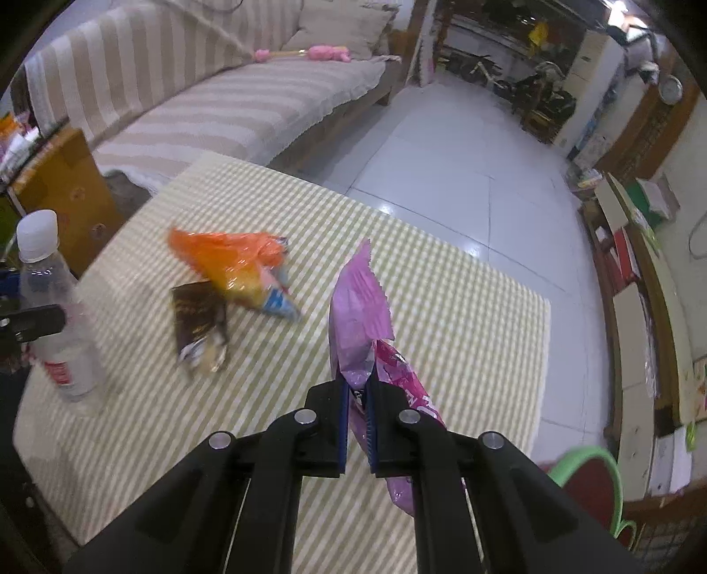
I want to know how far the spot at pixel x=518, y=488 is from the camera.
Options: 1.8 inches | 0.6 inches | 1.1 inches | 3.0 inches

1.8 inches

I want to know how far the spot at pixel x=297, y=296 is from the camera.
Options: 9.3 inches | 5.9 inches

9.3 inches

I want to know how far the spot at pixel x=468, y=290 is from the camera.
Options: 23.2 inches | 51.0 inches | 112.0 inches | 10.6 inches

10.6 inches

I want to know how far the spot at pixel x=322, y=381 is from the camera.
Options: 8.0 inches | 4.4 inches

8.0 inches

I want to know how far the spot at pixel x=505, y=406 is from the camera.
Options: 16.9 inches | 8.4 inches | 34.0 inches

8.4 inches

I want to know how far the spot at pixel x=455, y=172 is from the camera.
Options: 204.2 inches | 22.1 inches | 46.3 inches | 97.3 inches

46.3 inches

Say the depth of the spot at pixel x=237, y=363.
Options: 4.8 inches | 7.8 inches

7.8 inches

